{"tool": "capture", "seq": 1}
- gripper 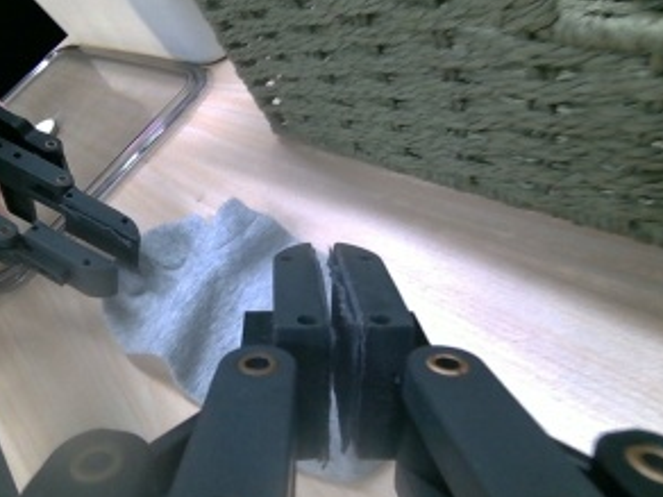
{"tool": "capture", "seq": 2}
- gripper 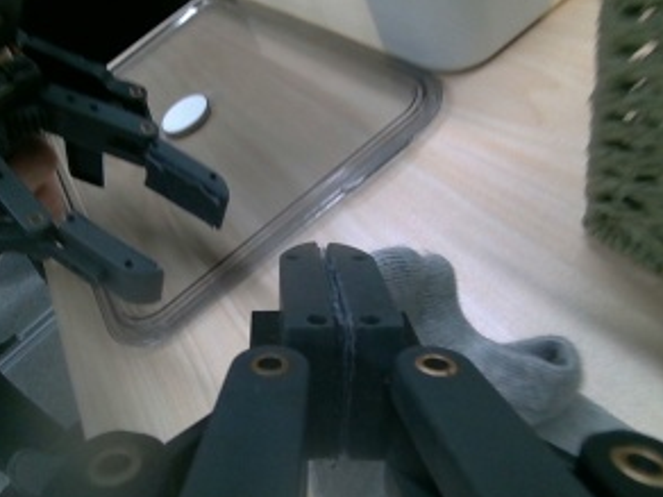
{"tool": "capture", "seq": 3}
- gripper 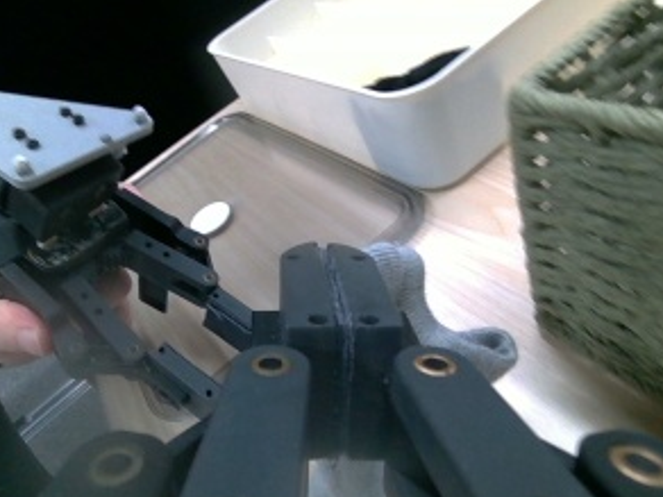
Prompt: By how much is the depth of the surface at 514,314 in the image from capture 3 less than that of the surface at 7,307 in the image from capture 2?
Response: 1.095 m

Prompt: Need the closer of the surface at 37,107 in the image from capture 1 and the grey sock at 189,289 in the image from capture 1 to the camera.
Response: the grey sock at 189,289 in the image from capture 1

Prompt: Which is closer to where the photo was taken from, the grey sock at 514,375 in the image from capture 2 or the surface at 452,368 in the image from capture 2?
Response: the surface at 452,368 in the image from capture 2

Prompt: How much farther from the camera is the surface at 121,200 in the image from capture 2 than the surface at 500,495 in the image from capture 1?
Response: 0.249 m

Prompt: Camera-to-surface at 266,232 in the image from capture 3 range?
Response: approximately 0.351 m

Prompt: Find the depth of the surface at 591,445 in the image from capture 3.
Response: approximately 0.059 m

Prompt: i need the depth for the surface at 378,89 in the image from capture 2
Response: approximately 0.270 m

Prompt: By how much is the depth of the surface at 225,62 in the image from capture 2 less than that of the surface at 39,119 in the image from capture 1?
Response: 0.065 m

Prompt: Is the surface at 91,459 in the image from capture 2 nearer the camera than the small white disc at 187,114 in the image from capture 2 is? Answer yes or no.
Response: yes

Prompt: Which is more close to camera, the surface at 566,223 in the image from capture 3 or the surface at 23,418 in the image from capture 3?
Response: the surface at 566,223 in the image from capture 3

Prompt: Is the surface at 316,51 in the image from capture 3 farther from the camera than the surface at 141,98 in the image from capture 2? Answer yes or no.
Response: yes

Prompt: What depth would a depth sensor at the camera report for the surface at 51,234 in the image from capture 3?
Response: approximately 0.202 m

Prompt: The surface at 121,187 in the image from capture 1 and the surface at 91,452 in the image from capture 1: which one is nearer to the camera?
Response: the surface at 91,452 in the image from capture 1

